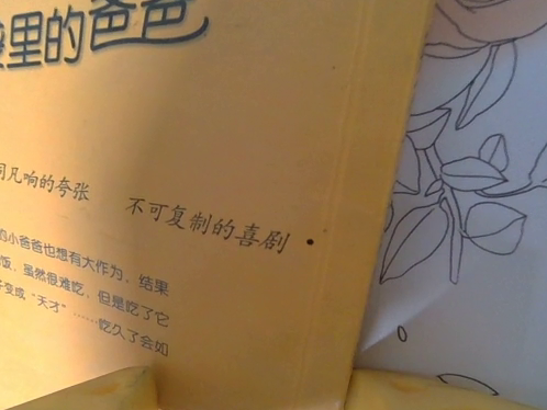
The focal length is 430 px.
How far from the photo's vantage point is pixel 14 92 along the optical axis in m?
0.08

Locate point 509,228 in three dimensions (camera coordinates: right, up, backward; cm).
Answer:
(3.8, -0.4, -7.1)

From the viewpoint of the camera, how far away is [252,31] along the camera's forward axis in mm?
68

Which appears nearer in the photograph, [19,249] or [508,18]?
[508,18]

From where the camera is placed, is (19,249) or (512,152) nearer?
(512,152)

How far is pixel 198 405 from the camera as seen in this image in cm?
8.8

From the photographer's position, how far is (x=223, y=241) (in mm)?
76

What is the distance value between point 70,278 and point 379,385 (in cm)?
6.7

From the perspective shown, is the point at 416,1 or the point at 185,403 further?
the point at 185,403

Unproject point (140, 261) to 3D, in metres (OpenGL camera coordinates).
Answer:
(-0.026, -0.011, -0.082)

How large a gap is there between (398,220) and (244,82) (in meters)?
0.04

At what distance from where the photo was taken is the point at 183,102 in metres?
0.07

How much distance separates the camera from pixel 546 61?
64 mm

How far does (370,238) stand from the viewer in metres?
0.07

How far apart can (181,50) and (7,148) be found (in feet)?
0.15

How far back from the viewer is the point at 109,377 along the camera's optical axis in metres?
0.08

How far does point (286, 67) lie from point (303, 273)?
0.04 m

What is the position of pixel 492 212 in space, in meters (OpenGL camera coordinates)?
(0.036, -0.001, -0.071)

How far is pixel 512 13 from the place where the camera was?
6.4cm

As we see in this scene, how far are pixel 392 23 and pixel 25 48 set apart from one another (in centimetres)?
6.7

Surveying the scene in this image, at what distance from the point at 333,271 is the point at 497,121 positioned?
0.04 metres
